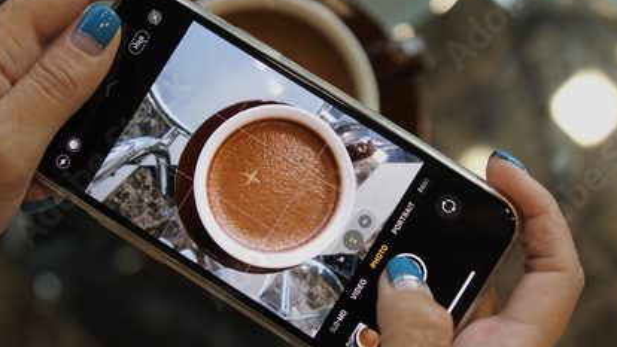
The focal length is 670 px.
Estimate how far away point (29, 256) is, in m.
0.358
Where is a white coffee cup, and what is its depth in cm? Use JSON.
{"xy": [306, 17], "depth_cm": 28.4}
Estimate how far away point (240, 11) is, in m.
0.283
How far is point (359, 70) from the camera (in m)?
0.282
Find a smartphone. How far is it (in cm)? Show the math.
Position in the image: (271, 183)
Edge pixels: (97, 94), (482, 295)
Size in the image = √((482 - 97)² + (295 - 94)²) = 434 px
True size ≈ 16.4 cm
Depth = focal length × true size / size in the image = 670 × 16.4 / 434 = 25.3 cm
